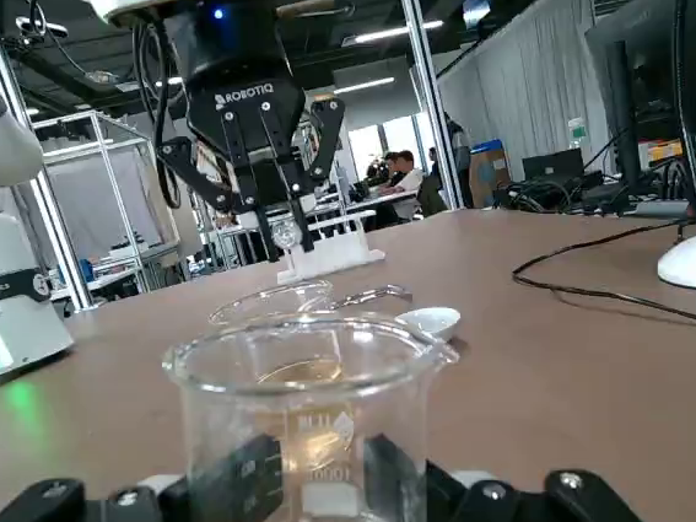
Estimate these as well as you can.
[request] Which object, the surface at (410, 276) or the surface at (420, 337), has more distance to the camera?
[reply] That would be the surface at (410, 276).
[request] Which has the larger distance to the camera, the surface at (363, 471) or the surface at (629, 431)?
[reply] My answer is the surface at (629, 431).
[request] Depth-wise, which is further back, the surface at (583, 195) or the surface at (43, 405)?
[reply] The surface at (583, 195) is more distant.
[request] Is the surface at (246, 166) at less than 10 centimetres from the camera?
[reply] No.
